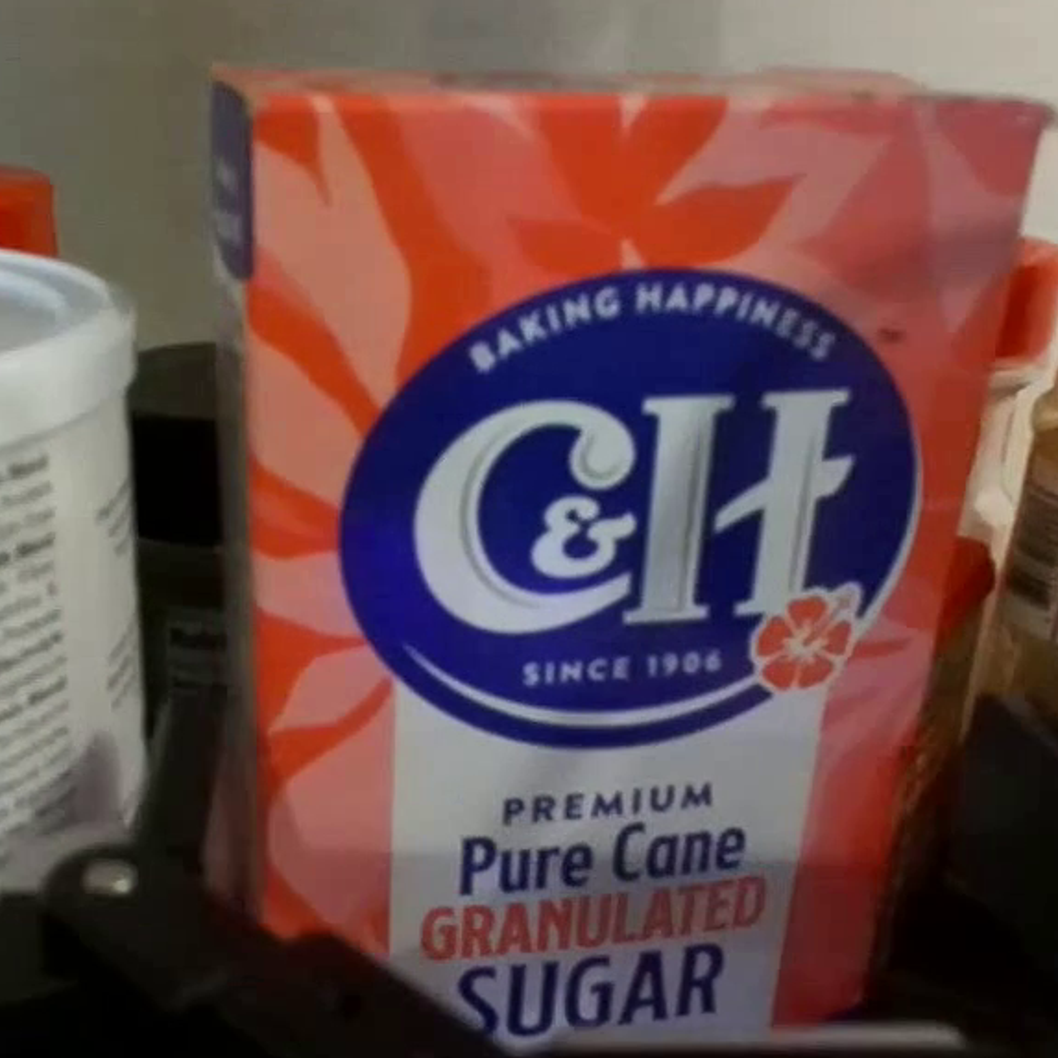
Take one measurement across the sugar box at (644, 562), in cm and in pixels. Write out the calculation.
Actual size ~ 9.4 cm
Endpoints: (239, 556), (939, 568)
Apparent size = sqrt((939 - 239)**2 + (568 - 556)**2) = 700 px
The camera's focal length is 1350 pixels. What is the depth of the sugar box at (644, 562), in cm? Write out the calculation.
Depth = focal length * actual size / apparent size = 1350 * 9.4 / 700 = 18.1 cm
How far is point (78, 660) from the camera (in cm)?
14.1
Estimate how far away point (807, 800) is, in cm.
19.4
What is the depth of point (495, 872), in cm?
18.8
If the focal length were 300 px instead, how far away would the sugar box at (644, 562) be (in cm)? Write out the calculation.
Depth = focal length * actual size / apparent size = 300 * 9.4 / 700 = 4.0 cm
